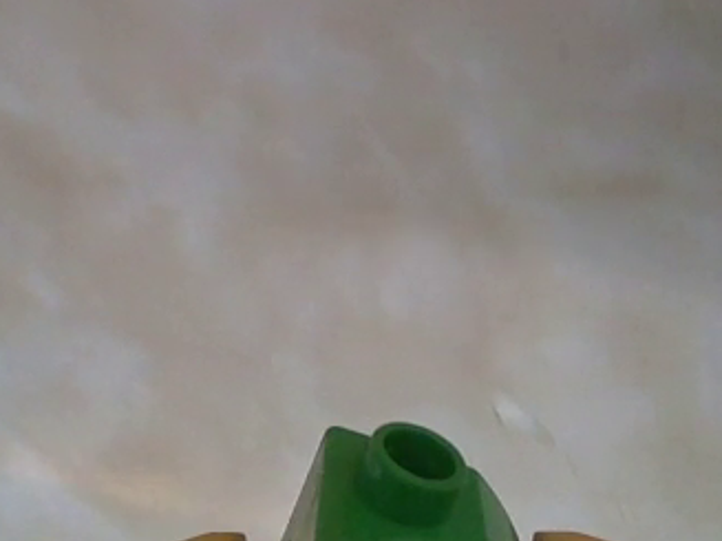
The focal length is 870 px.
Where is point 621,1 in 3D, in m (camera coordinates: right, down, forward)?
(0.046, -0.048, 0.153)

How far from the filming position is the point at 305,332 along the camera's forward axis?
0.170m

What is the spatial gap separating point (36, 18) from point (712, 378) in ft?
0.477

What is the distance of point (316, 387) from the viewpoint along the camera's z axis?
17.1 centimetres

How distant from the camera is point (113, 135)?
168 millimetres

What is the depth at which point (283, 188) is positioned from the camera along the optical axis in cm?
16.6

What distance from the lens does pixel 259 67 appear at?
16.2 centimetres

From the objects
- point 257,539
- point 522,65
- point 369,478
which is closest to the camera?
point 369,478

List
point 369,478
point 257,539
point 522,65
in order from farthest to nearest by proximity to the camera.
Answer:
point 257,539, point 522,65, point 369,478

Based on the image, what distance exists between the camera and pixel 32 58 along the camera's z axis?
16.8 centimetres

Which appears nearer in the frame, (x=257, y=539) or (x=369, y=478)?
(x=369, y=478)

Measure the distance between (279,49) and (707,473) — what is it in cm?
11.4

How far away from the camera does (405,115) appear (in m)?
0.161

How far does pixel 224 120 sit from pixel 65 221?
3.8 cm

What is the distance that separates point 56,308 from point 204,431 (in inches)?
1.52

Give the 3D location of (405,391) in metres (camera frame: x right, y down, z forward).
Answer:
(0.009, 0.023, 0.169)

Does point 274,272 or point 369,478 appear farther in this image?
point 274,272

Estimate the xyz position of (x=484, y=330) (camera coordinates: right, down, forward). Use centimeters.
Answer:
(2.3, 1.1, 16.5)

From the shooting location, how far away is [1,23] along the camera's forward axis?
0.167 m

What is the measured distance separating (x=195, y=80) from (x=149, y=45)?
1.1 centimetres

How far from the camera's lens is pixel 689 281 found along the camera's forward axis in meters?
0.159

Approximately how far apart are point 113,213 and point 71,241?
0.011 meters

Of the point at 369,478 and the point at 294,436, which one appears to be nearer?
the point at 369,478
